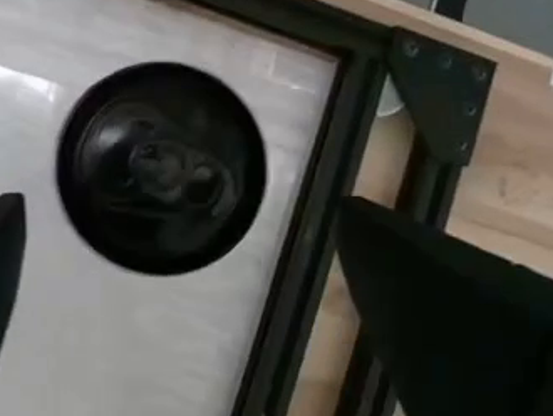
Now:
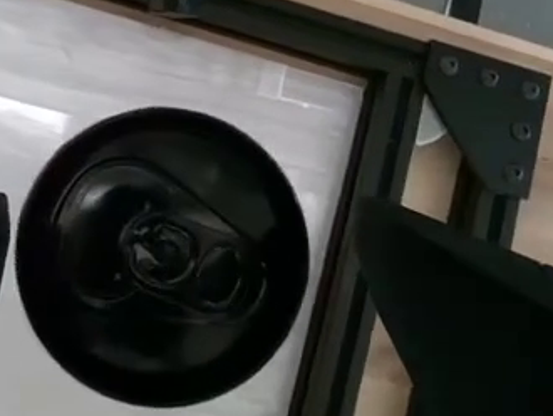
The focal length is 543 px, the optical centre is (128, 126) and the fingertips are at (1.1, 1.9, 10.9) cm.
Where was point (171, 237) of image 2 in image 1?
[168, 156]
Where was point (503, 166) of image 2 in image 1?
[449, 138]
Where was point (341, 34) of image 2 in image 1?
[318, 17]
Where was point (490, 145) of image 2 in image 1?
[440, 119]
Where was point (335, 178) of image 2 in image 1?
[306, 140]
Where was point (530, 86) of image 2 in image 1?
[478, 70]
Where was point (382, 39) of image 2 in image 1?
[354, 23]
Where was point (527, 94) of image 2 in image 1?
[474, 77]
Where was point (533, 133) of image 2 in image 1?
[477, 111]
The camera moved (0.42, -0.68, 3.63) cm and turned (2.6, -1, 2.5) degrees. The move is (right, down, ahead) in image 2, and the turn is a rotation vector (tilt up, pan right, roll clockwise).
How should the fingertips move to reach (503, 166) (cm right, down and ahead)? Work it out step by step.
Match in image 1: (449, 138)
Lens distortion: small
Without the rotation = (449, 138) rotated by (-2.6, 1, -2.5) degrees = (463, 149)
Parallax in x = 463 - 503 = -40 px
Pixels from centre = 463 - 128 = 335 px
Depth = (focal length * move right - pixels from centre * move ahead) / parallax = (543 * 0.42 - 335 * 3.63) / (-40) = (228.06 - 1216.05) / (-40) = -987.99 / (-40) = 24.7 cm
Right of the camera: about 17.3 cm
Down from the camera: about 1.9 cm
Offset = (right, down, depth) - fingertips = (17.3, 1.9, 24.7) - (1.1, 1.9, 10.9) = (16.2, 0.0, 13.8) cm
Between the fingers? no
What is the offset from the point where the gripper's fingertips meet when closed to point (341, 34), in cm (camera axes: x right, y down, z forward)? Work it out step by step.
Match in image 1: (318, 17)
Lens distortion: small
Without the rotation = (318, 17) rotated by (-2.6, 1, -2.5) degrees = (323, 33)
Parallax in x = 323 - 341 = -18 px
Pixels from centre = 323 - 128 = 195 px
Depth = (focal length * move right - pixels from centre * move ahead) / parallax = (543 * 0.42 - 195 * 3.63) / (-18) = (228.06 - 707.85) / (-18) = -479.79 / (-18) = 26.7 cm
Right of the camera = (x - centre x) * depth / focal length = (341 - 128) * 26.7 / 543 = 10.5 cm
Down from the camera = (y - centre y) * depth / focal length = (34 - 126) * 26.7 / 543 = -4.5 cm
Offset = (right, down, depth) - fingertips = (10.5, -4.5, 26.7) - (1.1, 1.9, 10.9) = (9.4, -6.4, 15.8) cm
Between the fingers? no
